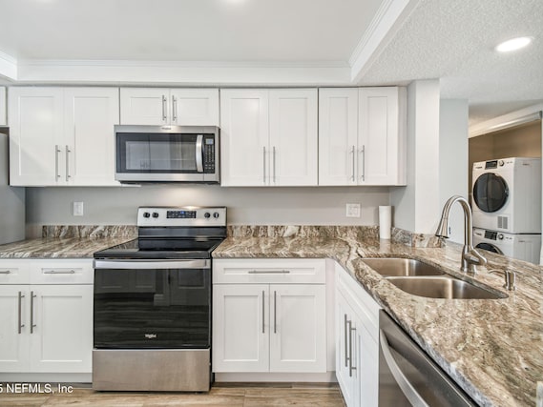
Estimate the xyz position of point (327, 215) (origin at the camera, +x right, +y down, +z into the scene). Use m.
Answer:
(0.49, 0.11, 2.76)

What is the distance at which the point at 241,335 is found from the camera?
210 centimetres

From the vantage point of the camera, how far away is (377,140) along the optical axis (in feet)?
7.96

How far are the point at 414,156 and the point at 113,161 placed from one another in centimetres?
227

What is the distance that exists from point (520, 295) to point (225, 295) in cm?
156

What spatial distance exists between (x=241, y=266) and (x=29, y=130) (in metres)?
1.94

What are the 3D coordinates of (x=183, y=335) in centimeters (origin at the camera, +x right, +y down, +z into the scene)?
(-57, 86, 204)

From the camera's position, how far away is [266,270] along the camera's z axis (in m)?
2.10

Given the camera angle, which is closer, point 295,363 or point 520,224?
point 295,363

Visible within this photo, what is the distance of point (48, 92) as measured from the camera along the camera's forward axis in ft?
7.89

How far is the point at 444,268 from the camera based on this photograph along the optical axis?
5.32ft

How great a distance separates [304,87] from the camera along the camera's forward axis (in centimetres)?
243

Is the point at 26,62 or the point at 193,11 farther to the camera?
the point at 26,62

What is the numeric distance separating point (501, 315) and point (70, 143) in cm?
281

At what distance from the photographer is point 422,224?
229cm

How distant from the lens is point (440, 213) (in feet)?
7.83

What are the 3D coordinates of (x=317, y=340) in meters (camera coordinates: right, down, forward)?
(0.31, 0.92, 2.10)

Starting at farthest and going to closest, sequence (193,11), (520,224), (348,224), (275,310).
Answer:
(520,224) > (348,224) > (275,310) > (193,11)

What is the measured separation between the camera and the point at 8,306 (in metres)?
2.08

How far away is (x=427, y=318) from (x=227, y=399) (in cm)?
157

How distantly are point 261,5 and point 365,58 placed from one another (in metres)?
0.77

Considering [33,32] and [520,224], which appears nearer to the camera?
[33,32]

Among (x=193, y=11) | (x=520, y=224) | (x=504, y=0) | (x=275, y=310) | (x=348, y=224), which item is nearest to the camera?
(x=504, y=0)
